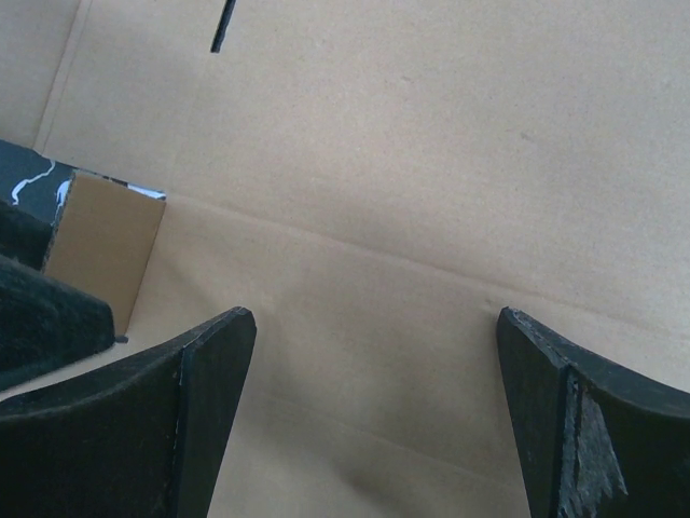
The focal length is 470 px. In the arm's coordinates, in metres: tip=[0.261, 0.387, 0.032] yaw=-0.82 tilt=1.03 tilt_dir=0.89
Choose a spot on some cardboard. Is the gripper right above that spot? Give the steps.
Cardboard: pixel (438, 161)
Where the gripper would land: (382, 320)
Error right in the image ≈ 0.021 m
Error up in the image ≈ 0.055 m
Image right, in the arm's axes = (cos(yaw), sin(yaw)) = (cos(-0.82), sin(-0.82)) = (0.682, -0.731)
Image up, in the arm's axes = (-sin(yaw), cos(yaw)) = (0.731, 0.682)
Move = error right × image right + error up × image up = 0.021 × (0.682, -0.731) + 0.055 × (0.731, 0.682) = (0.055, 0.022) m
Target = tip + move = (0.261, 0.387) + (0.055, 0.022) = (0.316, 0.409) m
Length of the move = √(0.055² + 0.022²) = 0.059 m
Lined up (within 0.02 m)? 0.059 ≥ 0.02, so no
